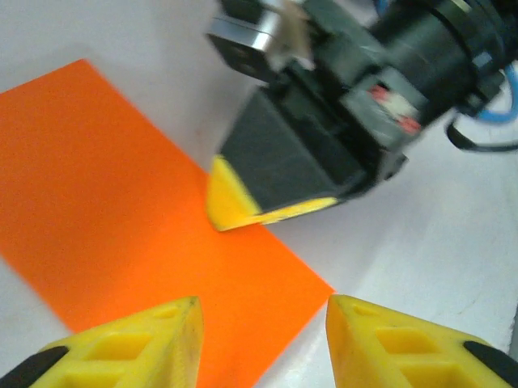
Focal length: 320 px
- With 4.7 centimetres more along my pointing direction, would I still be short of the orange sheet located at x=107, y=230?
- Yes.
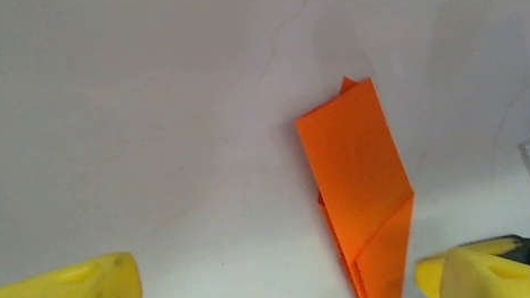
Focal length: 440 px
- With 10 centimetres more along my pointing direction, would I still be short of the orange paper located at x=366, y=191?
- Yes.
